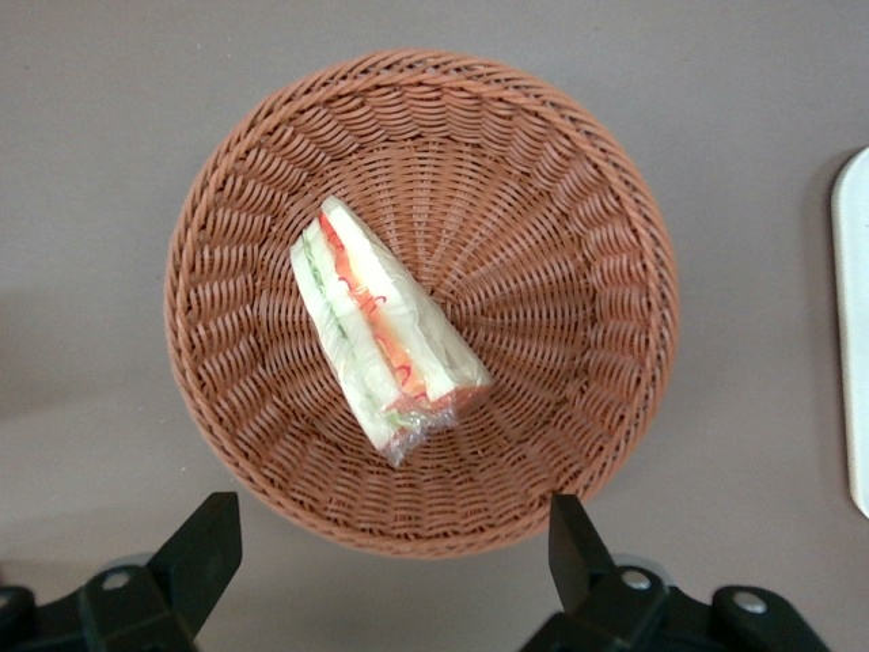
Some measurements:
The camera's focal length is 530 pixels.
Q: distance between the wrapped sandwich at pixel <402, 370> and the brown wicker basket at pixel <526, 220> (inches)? 5.6
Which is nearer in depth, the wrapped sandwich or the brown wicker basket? wrapped sandwich
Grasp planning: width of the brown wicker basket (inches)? 11.3
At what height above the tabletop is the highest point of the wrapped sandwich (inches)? 5.2
